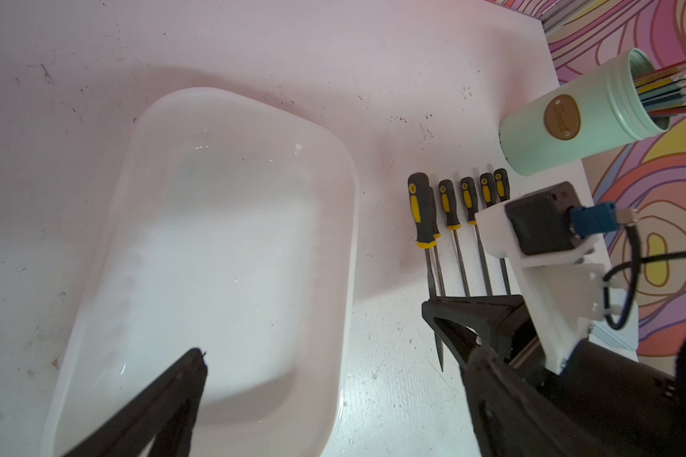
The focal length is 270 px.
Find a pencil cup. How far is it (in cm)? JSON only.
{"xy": [589, 117], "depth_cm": 34.0}
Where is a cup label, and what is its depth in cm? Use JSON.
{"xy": [562, 112], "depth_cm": 36.4}
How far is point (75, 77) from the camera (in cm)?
21.6
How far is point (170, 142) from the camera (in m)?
0.217
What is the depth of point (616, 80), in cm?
31.5
